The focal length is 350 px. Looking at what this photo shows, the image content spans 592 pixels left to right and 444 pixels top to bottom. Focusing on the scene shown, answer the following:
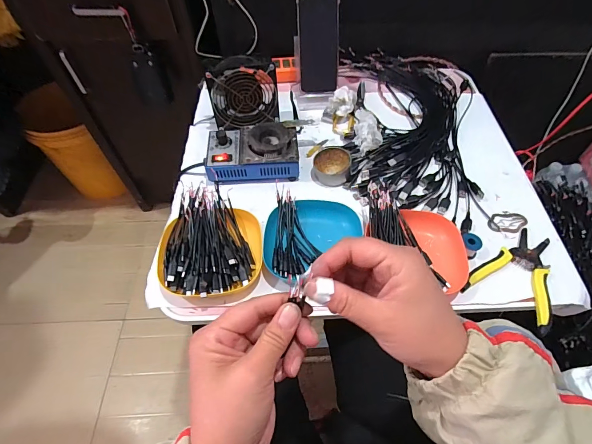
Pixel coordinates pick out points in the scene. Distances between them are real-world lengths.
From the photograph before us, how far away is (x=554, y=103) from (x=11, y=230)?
162.1 centimetres

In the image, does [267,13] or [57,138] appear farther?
[57,138]

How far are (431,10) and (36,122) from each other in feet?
3.66

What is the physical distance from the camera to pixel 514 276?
1.545 feet

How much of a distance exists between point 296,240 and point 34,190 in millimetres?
1204

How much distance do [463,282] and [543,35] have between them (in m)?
0.66

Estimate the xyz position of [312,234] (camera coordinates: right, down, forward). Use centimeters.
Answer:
(2.6, 2.1, 52.4)

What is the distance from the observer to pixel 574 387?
46.1 cm

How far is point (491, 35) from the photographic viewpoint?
0.80m

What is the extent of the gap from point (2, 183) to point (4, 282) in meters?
0.31

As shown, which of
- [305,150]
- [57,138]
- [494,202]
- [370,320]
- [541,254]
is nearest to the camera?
[370,320]

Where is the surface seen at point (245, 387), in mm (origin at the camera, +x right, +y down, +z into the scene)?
(-32, 107, 220)

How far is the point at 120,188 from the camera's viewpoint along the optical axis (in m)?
1.28

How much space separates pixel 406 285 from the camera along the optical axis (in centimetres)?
23.1

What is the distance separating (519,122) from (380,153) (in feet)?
1.72

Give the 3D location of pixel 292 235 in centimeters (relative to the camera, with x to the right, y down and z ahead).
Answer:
(-0.4, 2.2, 51.4)

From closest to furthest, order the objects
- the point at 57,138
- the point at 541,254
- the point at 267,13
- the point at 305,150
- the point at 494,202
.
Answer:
the point at 541,254, the point at 494,202, the point at 305,150, the point at 267,13, the point at 57,138

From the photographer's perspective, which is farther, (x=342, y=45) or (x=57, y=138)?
(x=57, y=138)

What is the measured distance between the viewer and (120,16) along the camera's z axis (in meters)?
0.71

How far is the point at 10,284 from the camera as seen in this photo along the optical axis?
3.587 ft

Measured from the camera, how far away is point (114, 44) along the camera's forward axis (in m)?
0.77

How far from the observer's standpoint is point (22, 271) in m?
1.12

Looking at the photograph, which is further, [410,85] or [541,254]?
[410,85]
